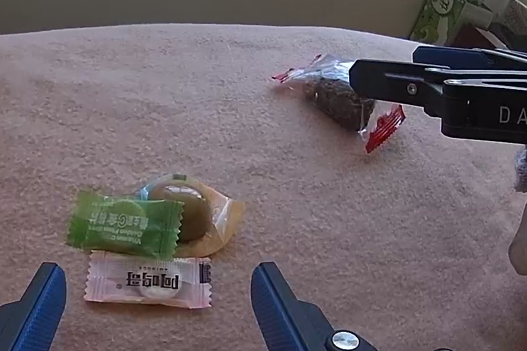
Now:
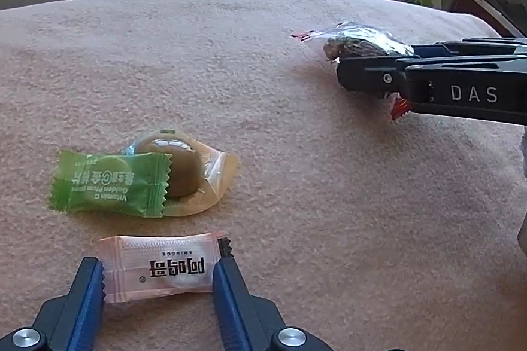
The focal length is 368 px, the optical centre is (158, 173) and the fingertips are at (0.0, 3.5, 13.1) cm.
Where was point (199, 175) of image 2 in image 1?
[207, 221]
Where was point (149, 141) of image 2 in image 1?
[162, 187]
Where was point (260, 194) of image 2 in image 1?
[262, 239]
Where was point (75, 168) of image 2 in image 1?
[92, 208]
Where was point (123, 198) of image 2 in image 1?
[138, 242]
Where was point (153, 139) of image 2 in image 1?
[166, 185]
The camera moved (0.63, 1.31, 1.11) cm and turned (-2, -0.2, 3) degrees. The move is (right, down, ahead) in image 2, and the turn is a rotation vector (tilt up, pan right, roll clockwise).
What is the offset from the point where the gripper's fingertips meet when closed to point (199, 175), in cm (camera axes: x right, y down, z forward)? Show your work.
In image 1: (207, 221)
Lens distortion: small
With the camera's turn undone = (207, 221) rotated by (2, 0.2, -3) degrees = (210, 205)
Shift in y = 205 − 175 = 30 px
Pixels from centre = 205 − 173 = 32 px
Depth = (focal length × move down − pixels from centre × move ahead) ÷ shift = (368 × 1.31 − 32 × 1.11) ÷ 30 = (482.08 − 35.52) ÷ 30 = 446.56 ÷ 30 = 14.9 cm
Right of the camera = (x − centre x) × depth ÷ focal length = (199 − 158) × 14.9 ÷ 368 = 1.7 cm
Down from the camera = (y − centre y) × depth ÷ focal length = (175 − 173) × 14.9 ÷ 368 = 0.1 cm
From the fingertips = (right, down, depth) − fingertips = (1.7, 0.1, 14.9) − (0.0, 3.5, 13.1) = (1.7, -3.4, 1.8) cm
Between the fingers? no
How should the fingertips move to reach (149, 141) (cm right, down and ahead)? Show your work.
In image 1: (162, 187)
Lens distortion: small
With the camera's turn undone = (162, 187) rotated by (2, 0.2, -3) degrees = (164, 174)
Shift in y = 174 − 141 = 33 px
Pixels from centre = 174 − 173 = 1 px
Depth = (focal length × move down − pixels from centre × move ahead) ÷ shift = (368 × 1.31 − 1 × 1.11) ÷ 33 = (482.08 − 1.11) ÷ 33 = 480.97 ÷ 33 = 14.6 cm
Right of the camera = (x − centre x) × depth ÷ focal length = (149 − 158) × 14.6 ÷ 368 = -0.4 cm
Down from the camera = (y − centre y) × depth ÷ focal length = (141 − 173) × 14.6 ÷ 368 = -1.3 cm
From the fingertips = (right, down, depth) − fingertips = (-0.4, -1.3, 14.6) − (0.0, 3.5, 13.1) = (-0.4, -4.8, 1.5) cm
Between the fingers? no
